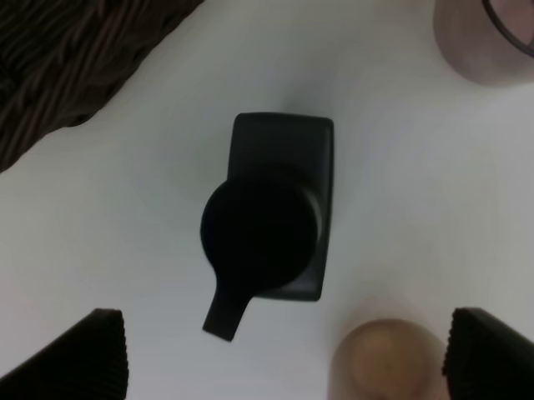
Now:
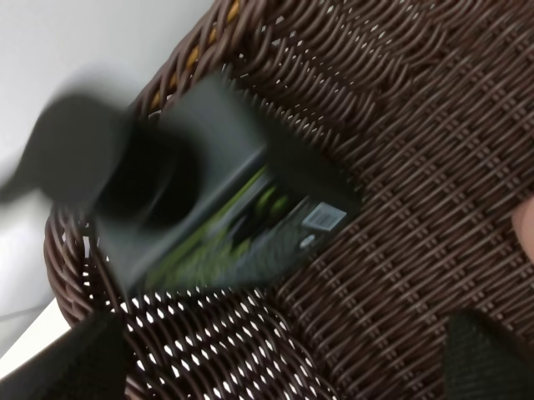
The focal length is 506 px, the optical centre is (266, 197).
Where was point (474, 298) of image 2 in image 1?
out of view
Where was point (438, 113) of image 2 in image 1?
out of view
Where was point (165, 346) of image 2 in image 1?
out of view
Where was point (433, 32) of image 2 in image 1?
out of view
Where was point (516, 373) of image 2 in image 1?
on the gripper
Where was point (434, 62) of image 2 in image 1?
out of view
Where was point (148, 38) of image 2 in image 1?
out of view
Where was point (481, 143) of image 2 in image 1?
out of view
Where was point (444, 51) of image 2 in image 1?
out of view
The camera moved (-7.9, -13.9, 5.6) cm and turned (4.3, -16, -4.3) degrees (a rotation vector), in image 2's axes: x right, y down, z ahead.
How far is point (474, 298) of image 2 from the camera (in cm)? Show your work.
Match in image 1: out of view, so can't triangulate
Depth by eye ≈ 21.6 cm
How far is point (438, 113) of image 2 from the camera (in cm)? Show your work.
Match in image 1: out of view, so can't triangulate
Depth by eye ≈ 21.8 cm
